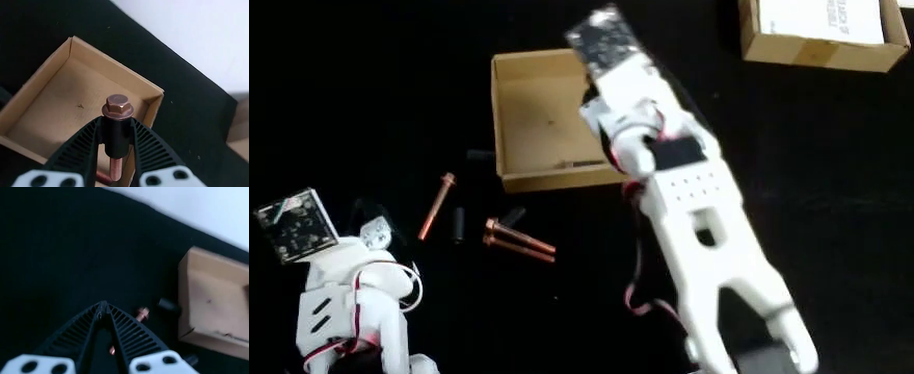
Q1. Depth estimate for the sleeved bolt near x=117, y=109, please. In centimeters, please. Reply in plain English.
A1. The depth is 11.5 cm.

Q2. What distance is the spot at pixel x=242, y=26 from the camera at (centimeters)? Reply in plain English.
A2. 28.3 cm or so.

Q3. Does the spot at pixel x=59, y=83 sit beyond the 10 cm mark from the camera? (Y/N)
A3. Y

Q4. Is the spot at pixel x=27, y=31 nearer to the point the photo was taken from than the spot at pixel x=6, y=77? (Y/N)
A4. N

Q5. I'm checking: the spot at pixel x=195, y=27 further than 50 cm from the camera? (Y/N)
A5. N

